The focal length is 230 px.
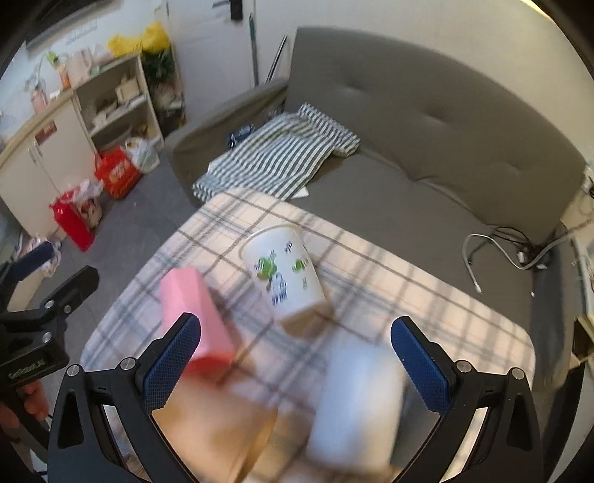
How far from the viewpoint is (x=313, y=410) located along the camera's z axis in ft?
0.577

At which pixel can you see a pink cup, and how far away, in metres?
(201, 310), 0.182 metres

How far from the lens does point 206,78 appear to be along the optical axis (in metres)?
1.083

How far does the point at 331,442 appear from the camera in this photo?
11.6 cm

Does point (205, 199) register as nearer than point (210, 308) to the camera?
No

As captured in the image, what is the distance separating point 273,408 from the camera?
177mm

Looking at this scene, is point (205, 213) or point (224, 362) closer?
point (224, 362)

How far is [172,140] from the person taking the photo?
57.7 centimetres

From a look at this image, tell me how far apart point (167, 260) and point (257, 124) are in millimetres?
688

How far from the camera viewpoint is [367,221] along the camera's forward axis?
562 millimetres

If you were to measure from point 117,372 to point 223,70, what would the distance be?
1.462 meters

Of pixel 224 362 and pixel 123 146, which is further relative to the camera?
pixel 123 146

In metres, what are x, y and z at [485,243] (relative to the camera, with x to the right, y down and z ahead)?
(0.571, -0.019, 0.518)

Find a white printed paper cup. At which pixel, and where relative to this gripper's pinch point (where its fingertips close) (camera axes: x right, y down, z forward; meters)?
(286, 271), offset (-0.010, -0.019, 0.064)

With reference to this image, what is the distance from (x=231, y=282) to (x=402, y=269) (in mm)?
205

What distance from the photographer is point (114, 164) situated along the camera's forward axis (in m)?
0.946

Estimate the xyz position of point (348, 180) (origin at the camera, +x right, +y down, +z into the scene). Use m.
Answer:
(0.154, -0.204, 0.645)

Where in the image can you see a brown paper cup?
(222,420)

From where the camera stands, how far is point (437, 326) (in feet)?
0.718

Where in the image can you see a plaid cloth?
(371, 268)

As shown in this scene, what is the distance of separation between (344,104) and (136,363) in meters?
0.843
